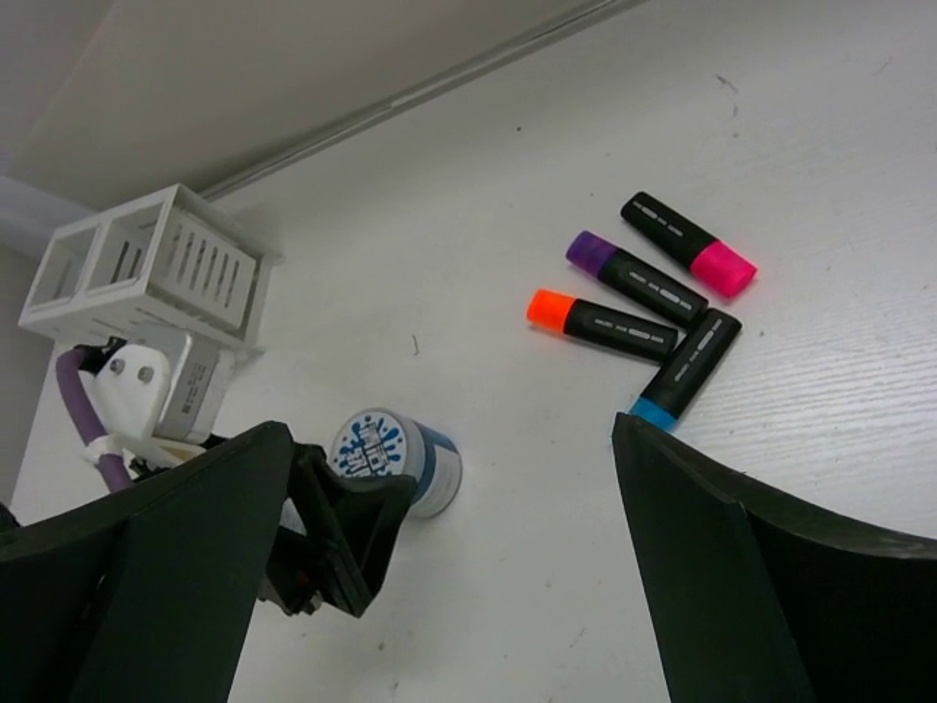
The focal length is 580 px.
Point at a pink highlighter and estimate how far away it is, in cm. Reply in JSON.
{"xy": [681, 240], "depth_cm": 38.3}
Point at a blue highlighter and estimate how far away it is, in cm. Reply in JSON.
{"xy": [694, 359], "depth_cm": 35.2}
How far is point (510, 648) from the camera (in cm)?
35.6
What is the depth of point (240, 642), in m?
0.117
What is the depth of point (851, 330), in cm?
33.1
